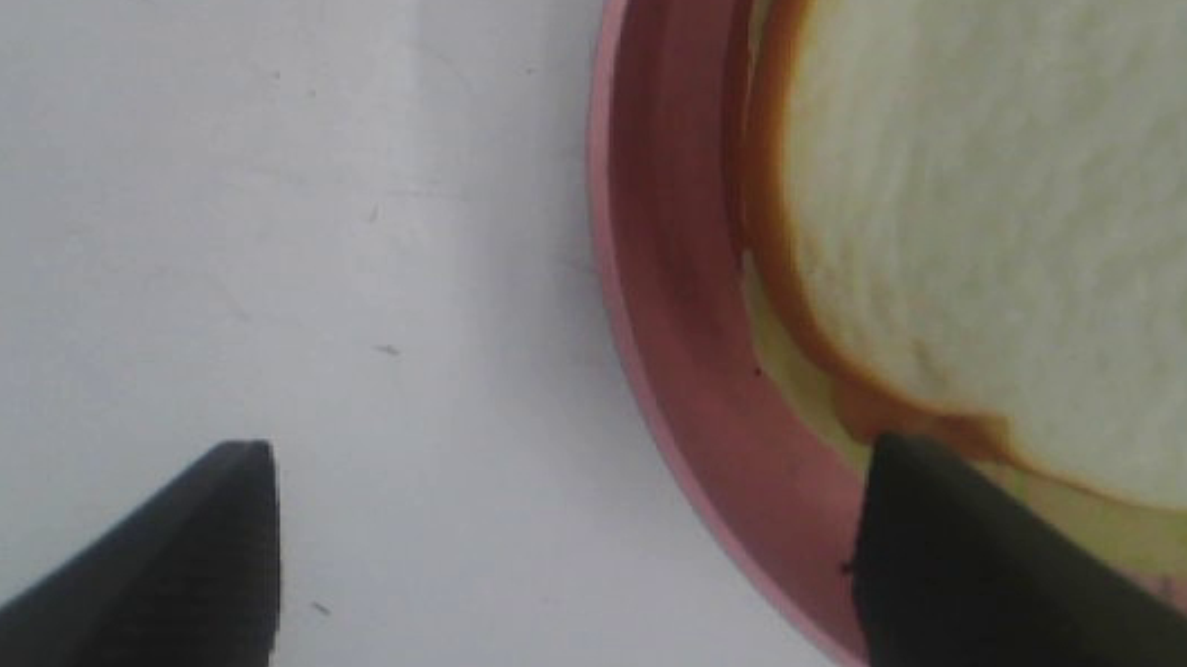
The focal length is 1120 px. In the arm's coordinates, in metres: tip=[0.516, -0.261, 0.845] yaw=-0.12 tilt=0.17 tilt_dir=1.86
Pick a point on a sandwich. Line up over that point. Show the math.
Sandwich: at (1060, 117)
Where the gripper would land: (589, 288)
Error right in the image ≈ 0.064 m
Error up in the image ≈ 0.040 m
Image right, in the arm's axes = (cos(yaw), sin(yaw)) = (cos(-0.12), sin(-0.12)) = (0.993, -0.120)
Image up, in the arm's axes = (-sin(yaw), cos(yaw)) = (0.120, 0.993)
Move = error right × image right + error up × image up = 0.064 × (0.993, -0.120) + 0.040 × (0.120, 0.993) = (0.068, 0.032) m
Goal = tip + move = (0.516, -0.261) + (0.068, 0.032) = (0.584, -0.229) m
Distance to move = √(0.068² + 0.032²) = 0.075 m
Lined up to begin with (within 0.02 m)? 0.075 ≥ 0.02, so no
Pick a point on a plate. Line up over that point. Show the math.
Plate: at (666, 296)
Where the gripper would land: (589, 288)
Error right in the image ≈ 0.014 m
Error up in the image ≈ 0.004 m
Image right, in the arm's axes = (cos(yaw), sin(yaw)) = (cos(-0.12), sin(-0.12)) = (0.993, -0.120)
Image up, in the arm's axes = (-sin(yaw), cos(yaw)) = (0.120, 0.993)
Move = error right × image right + error up × image up = 0.014 × (0.993, -0.120) + 0.004 × (0.120, 0.993) = (0.014, 0.002) m
Goal = tip + move = (0.516, -0.261) + (0.014, 0.002) = (0.530, -0.259) m
Distance to move = √(0.014² + 0.002²) = 0.014 m
Lined up to begin with (within 0.02 m)? 0.014 < 0.02, so yes
